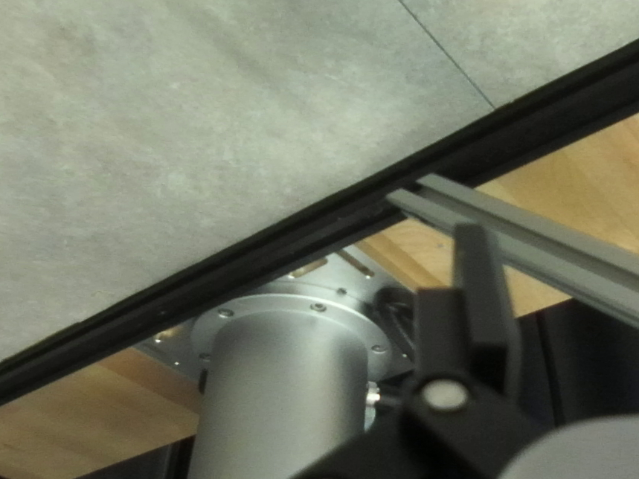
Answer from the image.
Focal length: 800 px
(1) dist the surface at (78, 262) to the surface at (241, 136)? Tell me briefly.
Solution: Around 14.7 centimeters, point to point.
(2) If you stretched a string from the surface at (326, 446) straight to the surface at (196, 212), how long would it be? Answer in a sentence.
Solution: I get 14.1 centimeters.
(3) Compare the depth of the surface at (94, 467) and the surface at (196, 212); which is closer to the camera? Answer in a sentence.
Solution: That would be the surface at (196, 212).
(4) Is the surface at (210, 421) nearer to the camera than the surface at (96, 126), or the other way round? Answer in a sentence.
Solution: The surface at (96, 126) is nearer the lens.
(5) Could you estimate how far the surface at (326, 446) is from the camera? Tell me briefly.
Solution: Approximately 42.6 centimeters.
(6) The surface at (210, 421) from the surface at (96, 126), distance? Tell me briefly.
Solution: Looks like 17.1 centimeters.
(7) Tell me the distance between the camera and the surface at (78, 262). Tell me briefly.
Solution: About 46.4 centimeters from the camera.
